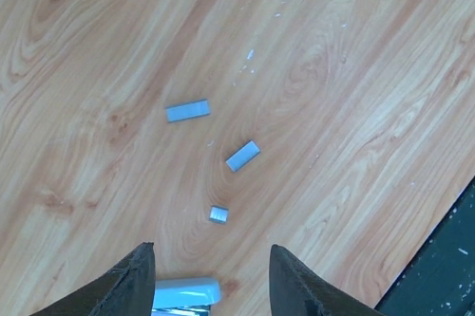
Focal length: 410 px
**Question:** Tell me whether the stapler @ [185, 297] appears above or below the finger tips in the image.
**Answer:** In the image, the stapler @ [185, 297] is below the finger tips.

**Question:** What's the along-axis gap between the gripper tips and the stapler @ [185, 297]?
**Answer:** It's 7.2 cm.

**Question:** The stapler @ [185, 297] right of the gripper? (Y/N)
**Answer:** N

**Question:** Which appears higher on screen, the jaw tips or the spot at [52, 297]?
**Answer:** The jaw tips are higher in the picture.

